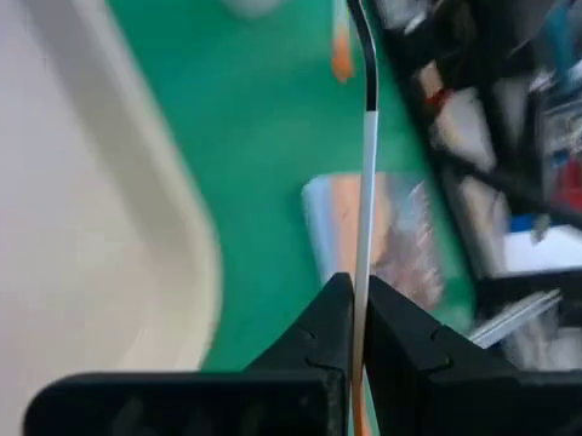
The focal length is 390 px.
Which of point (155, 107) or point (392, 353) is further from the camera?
point (155, 107)

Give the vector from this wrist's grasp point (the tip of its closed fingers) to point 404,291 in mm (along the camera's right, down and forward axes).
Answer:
(105, 60, 311)

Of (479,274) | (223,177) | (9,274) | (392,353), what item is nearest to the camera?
(392,353)

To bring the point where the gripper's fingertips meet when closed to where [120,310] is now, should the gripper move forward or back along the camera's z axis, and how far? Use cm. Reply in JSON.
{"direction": "forward", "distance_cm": 8.1}

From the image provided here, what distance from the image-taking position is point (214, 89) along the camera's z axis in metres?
0.270

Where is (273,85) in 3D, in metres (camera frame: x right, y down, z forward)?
(-0.014, -0.108, 0.322)

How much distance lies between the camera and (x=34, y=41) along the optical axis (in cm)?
18.6

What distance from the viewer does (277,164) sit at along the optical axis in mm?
306

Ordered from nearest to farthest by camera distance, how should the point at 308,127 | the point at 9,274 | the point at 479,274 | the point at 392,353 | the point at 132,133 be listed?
1. the point at 392,353
2. the point at 9,274
3. the point at 132,133
4. the point at 308,127
5. the point at 479,274

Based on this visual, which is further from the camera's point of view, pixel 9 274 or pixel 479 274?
pixel 479 274

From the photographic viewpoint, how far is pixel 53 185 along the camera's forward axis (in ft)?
0.593

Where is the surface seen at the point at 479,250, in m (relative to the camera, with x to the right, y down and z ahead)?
(0.316, 0.054, 0.634)

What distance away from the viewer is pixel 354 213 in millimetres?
353

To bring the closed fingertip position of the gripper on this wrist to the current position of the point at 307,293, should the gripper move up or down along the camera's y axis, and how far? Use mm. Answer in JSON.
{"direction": "down", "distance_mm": 38}

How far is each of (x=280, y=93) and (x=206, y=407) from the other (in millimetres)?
315

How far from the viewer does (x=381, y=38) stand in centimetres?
50.1

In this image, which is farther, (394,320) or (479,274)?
(479,274)

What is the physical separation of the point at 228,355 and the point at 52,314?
3.92 inches

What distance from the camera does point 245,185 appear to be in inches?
10.85

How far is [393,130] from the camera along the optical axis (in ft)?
1.634

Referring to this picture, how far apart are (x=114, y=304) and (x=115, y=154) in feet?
0.246

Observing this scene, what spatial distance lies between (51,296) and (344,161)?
0.277 metres

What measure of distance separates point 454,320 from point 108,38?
51.8 centimetres

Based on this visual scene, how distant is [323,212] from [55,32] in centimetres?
20.9

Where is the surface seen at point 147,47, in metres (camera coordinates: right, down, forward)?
(-0.083, -0.099, 0.236)

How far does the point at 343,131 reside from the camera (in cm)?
39.6

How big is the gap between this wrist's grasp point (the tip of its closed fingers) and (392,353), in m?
0.037
